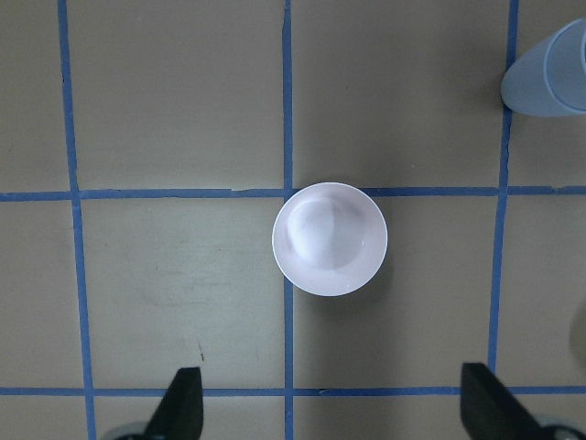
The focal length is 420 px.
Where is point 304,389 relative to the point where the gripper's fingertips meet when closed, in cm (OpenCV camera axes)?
(-0.2, 14.1, 34.4)

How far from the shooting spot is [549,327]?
493 mm

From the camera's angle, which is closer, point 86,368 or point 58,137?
point 58,137

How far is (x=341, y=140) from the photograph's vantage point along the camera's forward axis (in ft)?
1.527

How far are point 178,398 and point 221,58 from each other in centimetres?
40.3

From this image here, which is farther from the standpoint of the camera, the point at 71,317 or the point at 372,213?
the point at 71,317

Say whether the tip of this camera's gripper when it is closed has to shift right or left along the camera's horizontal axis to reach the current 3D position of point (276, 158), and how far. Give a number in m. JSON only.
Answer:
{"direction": "left", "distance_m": 0.034}

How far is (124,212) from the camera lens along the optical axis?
47.7 centimetres

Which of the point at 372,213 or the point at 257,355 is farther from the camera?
the point at 257,355

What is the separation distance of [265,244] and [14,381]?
0.346 meters

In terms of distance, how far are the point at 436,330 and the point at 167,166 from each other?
0.359 m

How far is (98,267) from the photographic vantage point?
0.485m

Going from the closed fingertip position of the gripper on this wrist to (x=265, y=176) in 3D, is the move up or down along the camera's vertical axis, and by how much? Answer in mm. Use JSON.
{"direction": "up", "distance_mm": 108}

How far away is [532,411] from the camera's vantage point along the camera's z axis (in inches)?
19.95

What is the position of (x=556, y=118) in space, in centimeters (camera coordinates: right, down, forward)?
(28.4, -11.2, 46.2)

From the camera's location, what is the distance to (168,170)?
47.0cm

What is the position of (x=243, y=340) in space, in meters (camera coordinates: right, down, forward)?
(-0.061, 0.139, 0.497)

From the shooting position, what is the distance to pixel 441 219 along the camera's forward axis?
0.477m

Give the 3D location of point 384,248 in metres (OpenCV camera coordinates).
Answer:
(0.091, 0.028, 0.438)

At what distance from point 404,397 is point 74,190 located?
44.9cm

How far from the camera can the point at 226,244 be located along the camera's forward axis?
0.481 m

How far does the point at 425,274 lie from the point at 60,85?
45.3cm

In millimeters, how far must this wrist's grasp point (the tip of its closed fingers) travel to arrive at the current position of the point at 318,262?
321

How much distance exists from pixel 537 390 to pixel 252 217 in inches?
15.54

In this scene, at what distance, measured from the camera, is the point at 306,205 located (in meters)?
0.471
